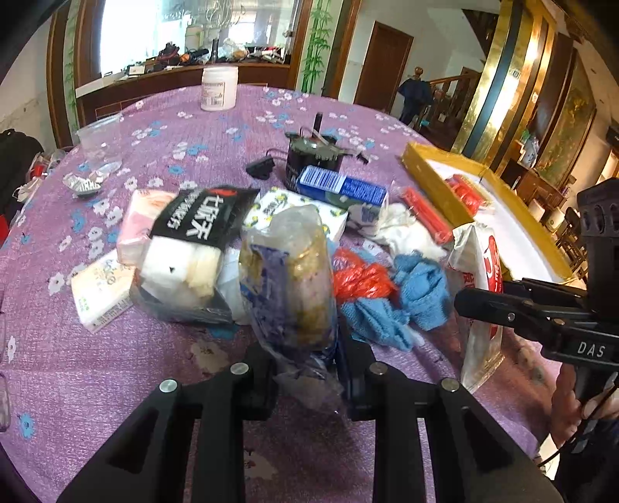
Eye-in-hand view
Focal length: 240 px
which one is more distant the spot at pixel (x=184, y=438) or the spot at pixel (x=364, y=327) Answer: spot at pixel (x=364, y=327)
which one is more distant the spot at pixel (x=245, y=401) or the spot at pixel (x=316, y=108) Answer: spot at pixel (x=316, y=108)
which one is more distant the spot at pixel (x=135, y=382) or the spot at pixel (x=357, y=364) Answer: spot at pixel (x=135, y=382)
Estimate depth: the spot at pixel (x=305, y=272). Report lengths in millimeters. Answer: 74
